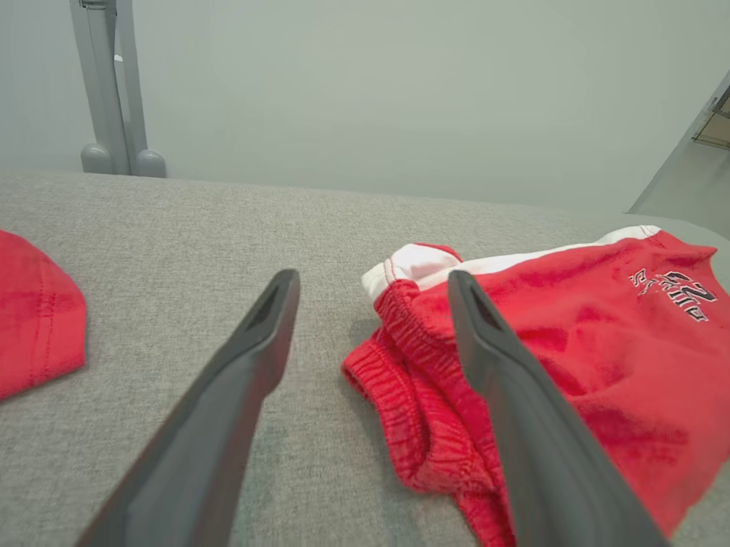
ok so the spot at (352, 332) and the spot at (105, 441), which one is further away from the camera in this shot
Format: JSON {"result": "spot at (352, 332)"}
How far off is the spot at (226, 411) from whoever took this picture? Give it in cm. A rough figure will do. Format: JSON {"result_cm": 6}
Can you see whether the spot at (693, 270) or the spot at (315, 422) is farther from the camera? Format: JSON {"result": "spot at (693, 270)"}
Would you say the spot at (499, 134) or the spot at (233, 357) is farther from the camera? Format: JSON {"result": "spot at (499, 134)"}
